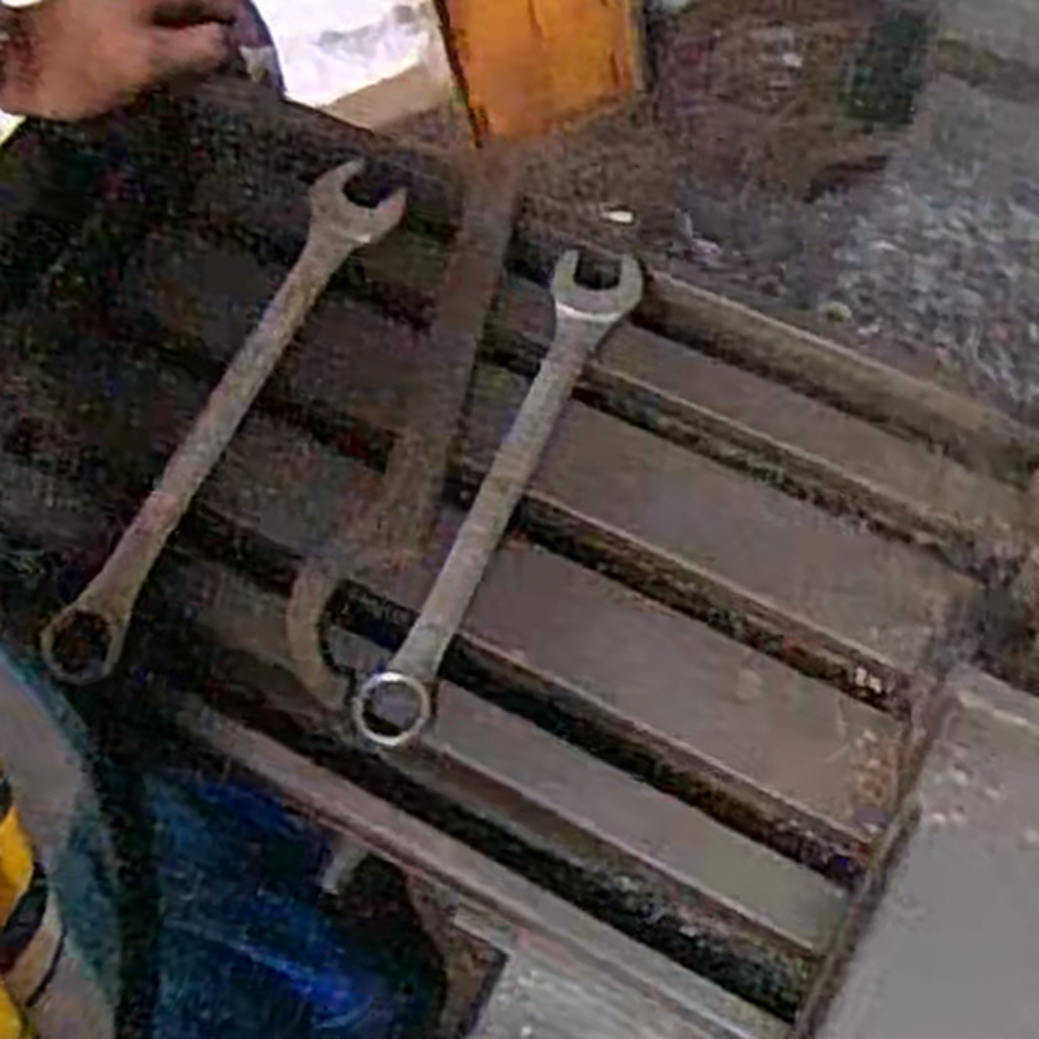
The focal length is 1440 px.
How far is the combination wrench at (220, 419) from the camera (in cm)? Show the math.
Edges: (363, 164), (45, 664)
True span across the view ≈ 23.8 cm
Span in the image = √((363 − 45)² + (664 − 164)²) = 593 px
Distance = focal length × true span / span in the image = 1440 × 23.8 / 593 = 57.8 cm
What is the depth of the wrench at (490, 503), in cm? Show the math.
Edges: (624, 257), (378, 750)
True span across the view ≈ 21.7 cm
Span in the image = √((624 − 378)² + (750 − 257)²) = 551 px
Distance = focal length × true span / span in the image = 1440 × 21.7 / 551 = 56.7 cm
